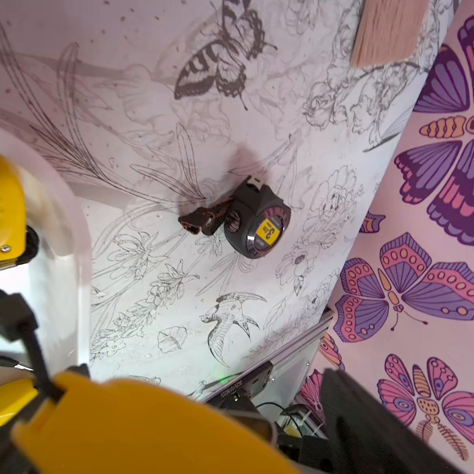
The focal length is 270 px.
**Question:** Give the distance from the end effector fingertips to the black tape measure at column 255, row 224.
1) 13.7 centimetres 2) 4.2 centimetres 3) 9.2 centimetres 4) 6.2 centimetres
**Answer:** 1

